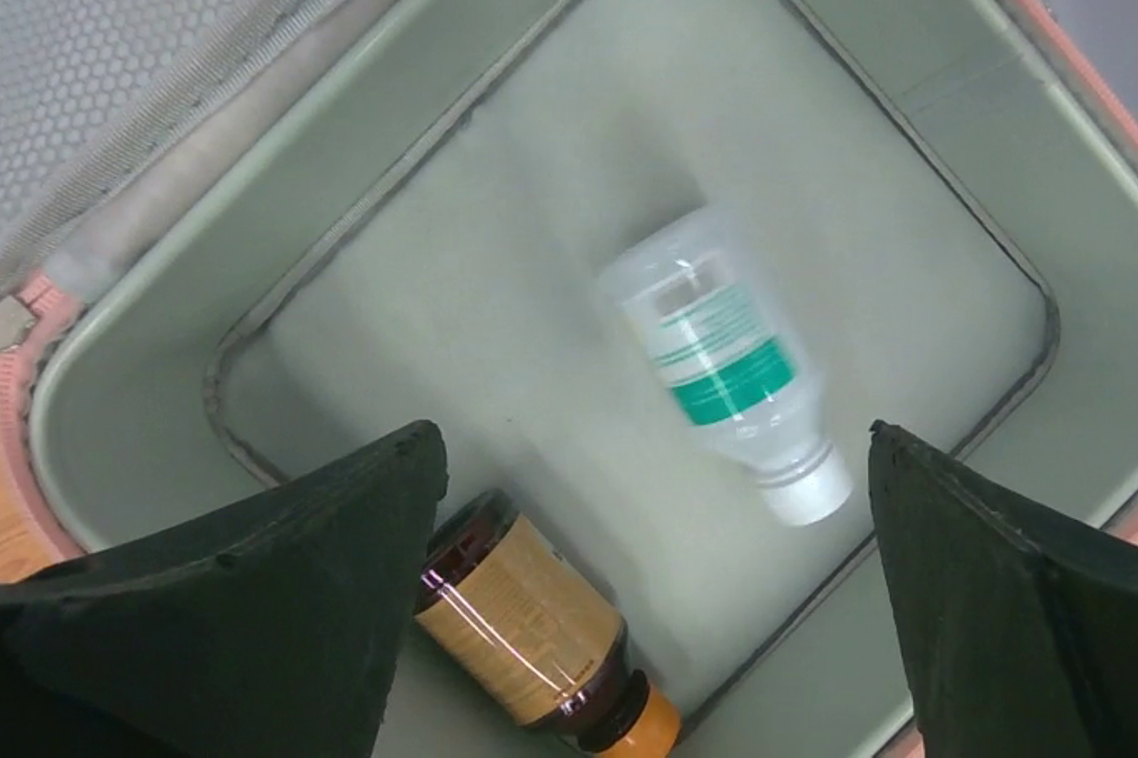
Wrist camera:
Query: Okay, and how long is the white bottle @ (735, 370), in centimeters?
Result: I'd say 11.1 centimeters.
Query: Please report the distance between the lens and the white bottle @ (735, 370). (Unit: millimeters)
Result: Close to 210 millimeters.
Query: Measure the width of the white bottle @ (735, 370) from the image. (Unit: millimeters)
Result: Just about 41 millimeters.
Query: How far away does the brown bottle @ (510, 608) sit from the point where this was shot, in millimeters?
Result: The depth is 209 millimeters.
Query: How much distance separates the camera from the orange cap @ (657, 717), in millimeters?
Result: Close to 234 millimeters.
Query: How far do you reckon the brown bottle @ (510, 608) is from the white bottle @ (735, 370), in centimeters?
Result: Roughly 9.6 centimeters.
